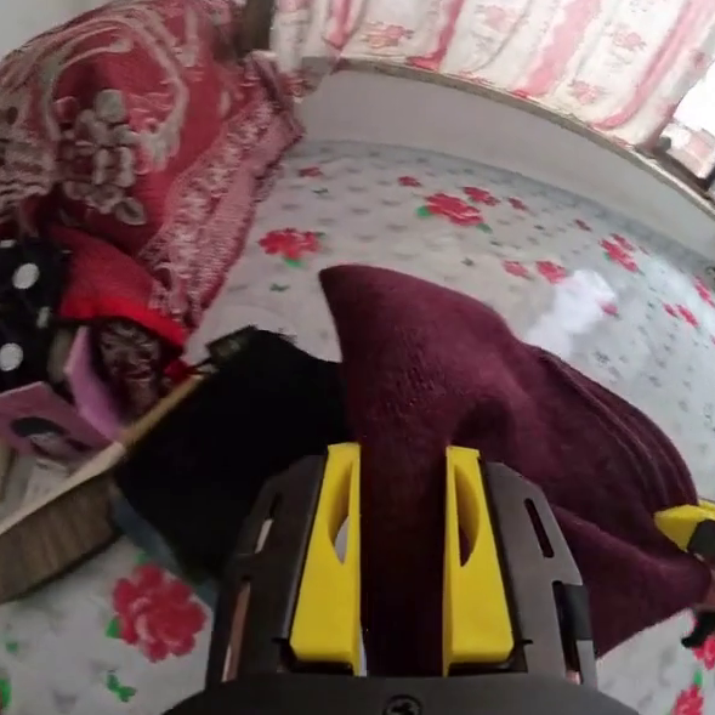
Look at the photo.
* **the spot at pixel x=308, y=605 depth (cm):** 6.0
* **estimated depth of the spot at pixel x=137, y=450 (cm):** 35.7
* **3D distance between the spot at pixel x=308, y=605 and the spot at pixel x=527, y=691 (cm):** 4.8
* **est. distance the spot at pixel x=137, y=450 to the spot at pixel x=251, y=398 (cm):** 15.5
